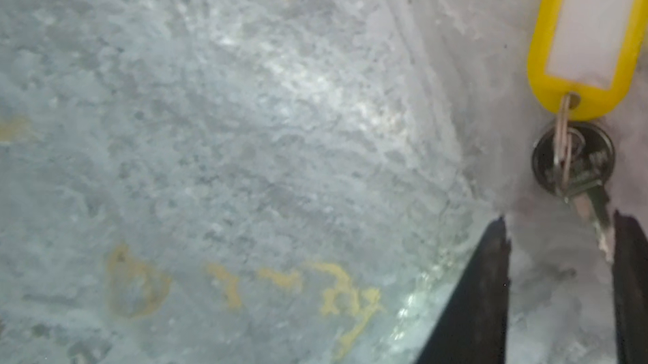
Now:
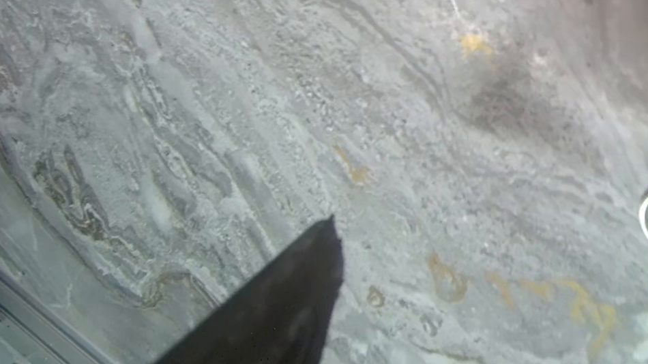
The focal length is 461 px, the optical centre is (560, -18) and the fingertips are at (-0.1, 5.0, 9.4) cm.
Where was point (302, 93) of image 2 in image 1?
out of view
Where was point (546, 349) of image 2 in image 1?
[275, 360]
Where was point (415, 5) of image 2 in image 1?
out of view
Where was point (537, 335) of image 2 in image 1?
[266, 343]
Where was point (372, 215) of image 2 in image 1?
[15, 192]
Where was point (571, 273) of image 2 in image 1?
[333, 253]
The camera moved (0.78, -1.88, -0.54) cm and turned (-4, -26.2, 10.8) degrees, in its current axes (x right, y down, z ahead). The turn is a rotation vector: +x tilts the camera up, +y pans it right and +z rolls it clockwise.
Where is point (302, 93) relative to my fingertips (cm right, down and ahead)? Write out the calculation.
Same point in image 1: out of view, so can't triangulate
Estimated depth ≈ 13.9 cm
Right of the camera ≈ -7.8 cm
Down from the camera ≈ 3.1 cm
Offset = (right, down, depth) - fingertips = (-7.8, 3.1, 13.9) - (-0.1, 5.0, 9.4) = (-7.7, -1.9, 4.5) cm
Between the fingers? no
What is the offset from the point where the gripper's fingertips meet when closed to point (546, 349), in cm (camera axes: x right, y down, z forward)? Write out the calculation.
Same point in image 1: (275, 360)
Lens distortion: small, but non-square pixels can throw off triangulation
Estimated depth ≈ 13.1 cm
Right of the camera ≈ -0.4 cm
Down from the camera ≈ 9.8 cm
Offset = (right, down, depth) - fingertips = (-0.4, 9.8, 13.1) - (-0.1, 5.0, 9.4) = (-0.3, 4.8, 3.7) cm
Between the fingers? no
